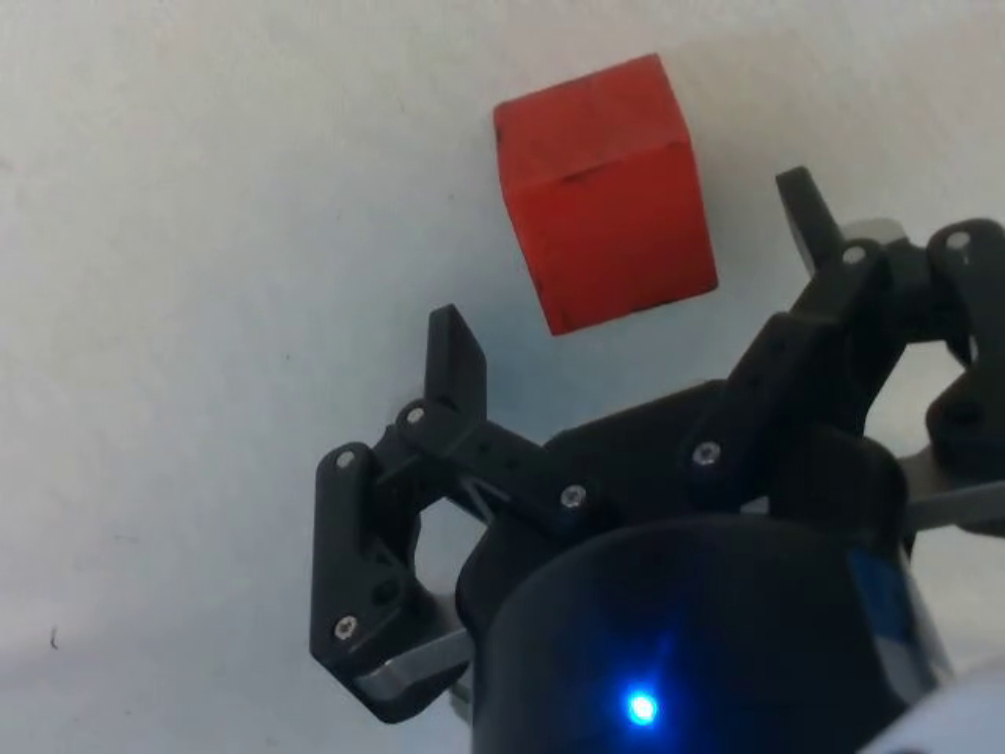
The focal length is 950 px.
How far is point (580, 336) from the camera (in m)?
0.34
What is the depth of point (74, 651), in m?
0.44
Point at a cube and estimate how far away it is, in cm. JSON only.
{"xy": [605, 175], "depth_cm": 24.0}
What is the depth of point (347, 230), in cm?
30.2
